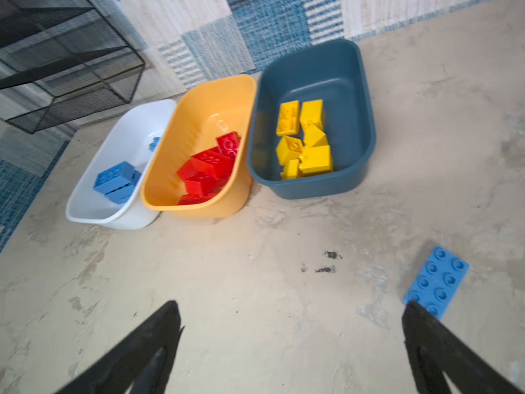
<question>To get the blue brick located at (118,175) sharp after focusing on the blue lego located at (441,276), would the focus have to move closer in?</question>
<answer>no</answer>
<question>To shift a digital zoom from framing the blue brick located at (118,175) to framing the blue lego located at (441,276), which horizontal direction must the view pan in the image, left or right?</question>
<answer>right</answer>
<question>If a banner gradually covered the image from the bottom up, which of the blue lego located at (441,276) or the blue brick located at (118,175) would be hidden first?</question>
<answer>the blue lego</answer>
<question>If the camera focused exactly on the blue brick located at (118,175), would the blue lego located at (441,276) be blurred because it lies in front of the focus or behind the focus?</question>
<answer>in front of the focus</answer>
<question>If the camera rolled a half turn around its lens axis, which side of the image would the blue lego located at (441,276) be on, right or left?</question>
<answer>left</answer>
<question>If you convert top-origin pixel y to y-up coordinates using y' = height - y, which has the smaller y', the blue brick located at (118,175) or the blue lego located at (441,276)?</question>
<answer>the blue lego</answer>
